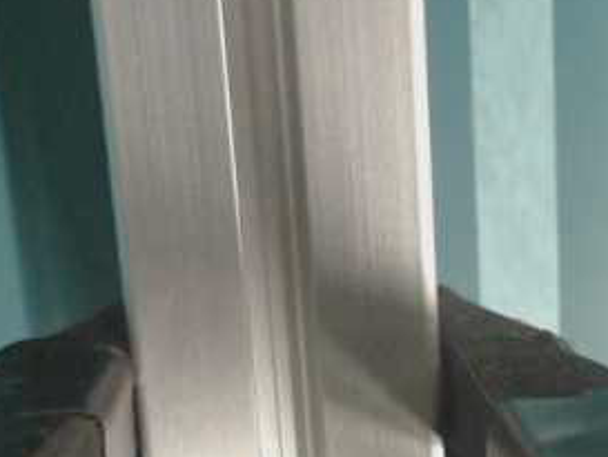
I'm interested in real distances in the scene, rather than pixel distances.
spatial distance pixel column 415, row 239 to pixel column 145, row 339 ... 1.1 inches.
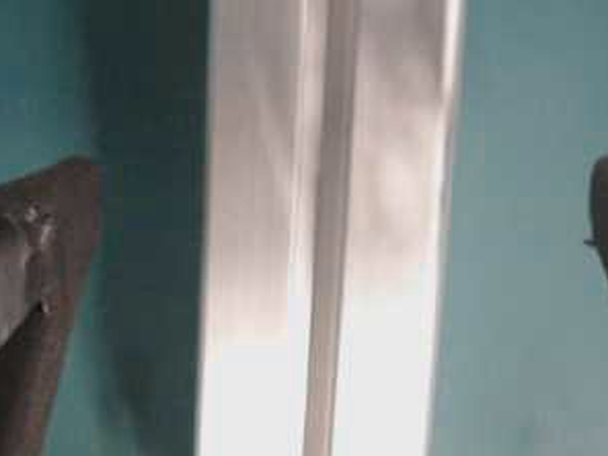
spatial distance pixel column 66, row 146 to pixel column 450, row 210 ... 2.6 inches.
